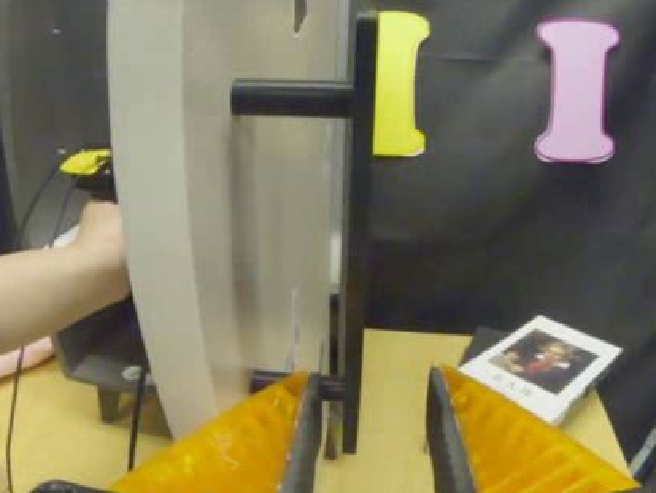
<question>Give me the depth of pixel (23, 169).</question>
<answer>43.8cm, roughly.</answer>
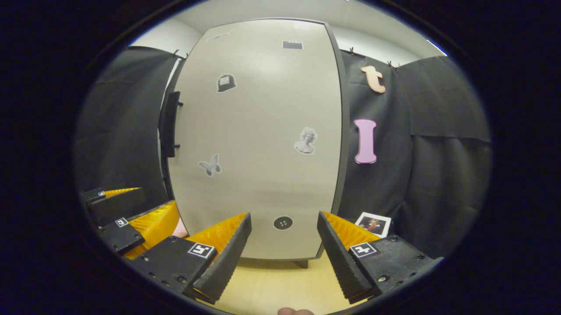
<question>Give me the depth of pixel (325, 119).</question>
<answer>23.2cm, roughly.</answer>
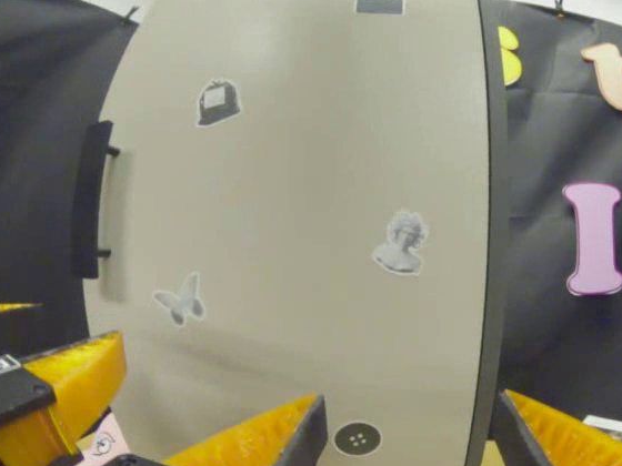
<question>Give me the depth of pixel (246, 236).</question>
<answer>27.4cm, roughly.</answer>
